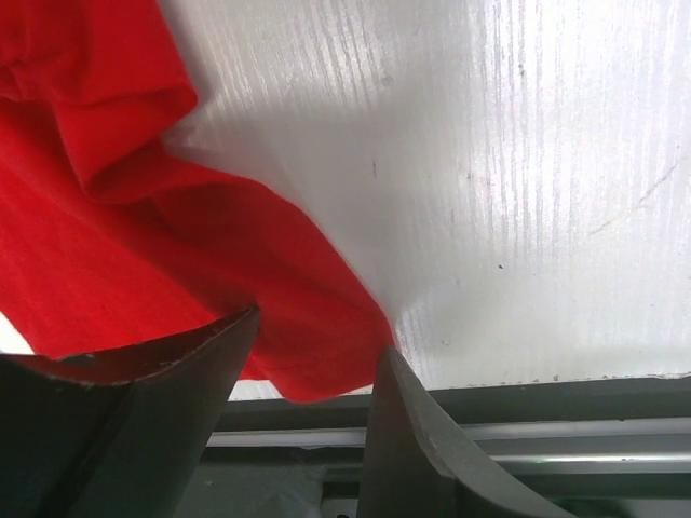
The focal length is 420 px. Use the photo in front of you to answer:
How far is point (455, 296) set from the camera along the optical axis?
0.152 m

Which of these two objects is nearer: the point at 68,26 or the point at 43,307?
the point at 68,26

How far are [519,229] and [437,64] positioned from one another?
0.057m

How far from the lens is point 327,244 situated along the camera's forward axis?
14.5 centimetres

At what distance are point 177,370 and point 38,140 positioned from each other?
10.4 cm

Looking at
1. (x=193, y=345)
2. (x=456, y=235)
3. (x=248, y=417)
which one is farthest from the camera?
(x=248, y=417)

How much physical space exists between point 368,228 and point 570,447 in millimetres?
128

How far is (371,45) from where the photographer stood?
4.45 inches

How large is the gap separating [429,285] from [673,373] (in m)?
0.095

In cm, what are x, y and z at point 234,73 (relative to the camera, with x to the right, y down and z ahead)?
(-3.5, -6.0, 12.1)

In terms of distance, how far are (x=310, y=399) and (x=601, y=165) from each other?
13.5cm

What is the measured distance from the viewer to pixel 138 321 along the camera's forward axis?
0.558 feet

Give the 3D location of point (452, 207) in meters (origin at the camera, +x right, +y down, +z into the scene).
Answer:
(0.032, -0.021, 0.134)

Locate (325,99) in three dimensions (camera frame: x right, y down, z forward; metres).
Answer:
(-0.008, -0.052, 0.122)

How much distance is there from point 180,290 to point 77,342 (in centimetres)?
6.8

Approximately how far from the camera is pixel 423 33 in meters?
0.110

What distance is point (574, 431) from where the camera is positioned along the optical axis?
17.4cm

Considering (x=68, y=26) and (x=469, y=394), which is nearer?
(x=68, y=26)

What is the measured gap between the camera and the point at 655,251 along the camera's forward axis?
131 millimetres

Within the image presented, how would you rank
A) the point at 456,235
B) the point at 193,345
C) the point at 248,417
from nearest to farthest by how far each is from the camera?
the point at 193,345, the point at 456,235, the point at 248,417

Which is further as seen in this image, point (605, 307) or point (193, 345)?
point (605, 307)

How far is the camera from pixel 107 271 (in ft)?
0.524

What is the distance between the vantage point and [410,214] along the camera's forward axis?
0.450ft
